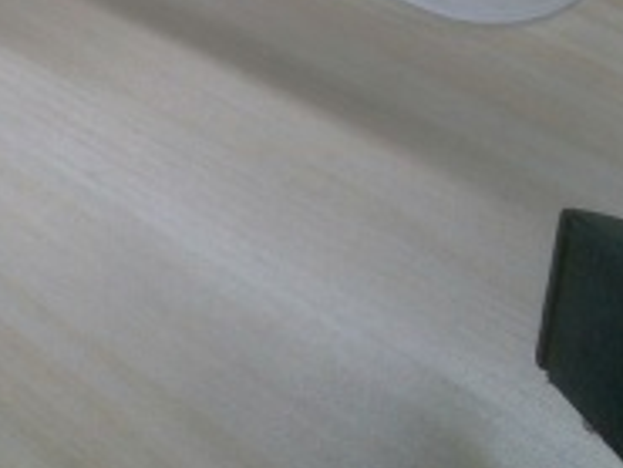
* **the point at (89,62) depth (from camera):** 16.1 centimeters
* **the point at (136,372) depth (from camera):** 13.3 centimeters
* **the point at (170,186) depth (from camera):** 14.9 centimeters
* **the point at (527,69) depth (from camera):** 16.6 centimeters
* **the point at (217,277) depth (from camera):** 14.2 centimeters
* **the point at (244,106) depth (from camera):** 15.8 centimeters
* **the point at (621,338) z distance from camera:** 8.7 centimeters
* **Distance (the point at (621,338), the point at (217,277)):** 7.6 centimeters
